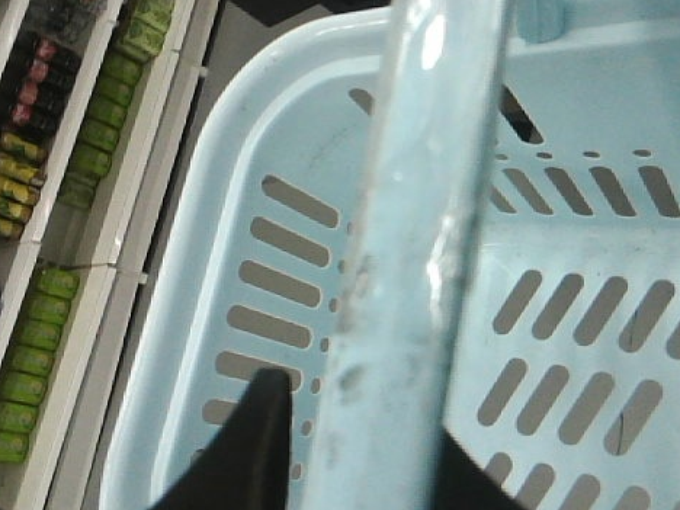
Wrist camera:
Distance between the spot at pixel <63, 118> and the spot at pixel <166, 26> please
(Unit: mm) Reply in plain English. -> Just about 567 mm.
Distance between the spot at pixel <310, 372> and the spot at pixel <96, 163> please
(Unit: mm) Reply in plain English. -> Just about 2665 mm.
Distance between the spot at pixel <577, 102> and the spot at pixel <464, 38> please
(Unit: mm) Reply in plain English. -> Just about 152 mm.
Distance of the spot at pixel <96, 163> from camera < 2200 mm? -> No
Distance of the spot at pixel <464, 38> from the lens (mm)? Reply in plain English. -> I'd say 89 mm.
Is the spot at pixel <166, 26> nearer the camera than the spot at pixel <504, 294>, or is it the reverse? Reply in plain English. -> The spot at pixel <504, 294> is nearer.
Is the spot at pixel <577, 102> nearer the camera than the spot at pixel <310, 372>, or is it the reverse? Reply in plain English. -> Looks like the spot at pixel <577, 102>.
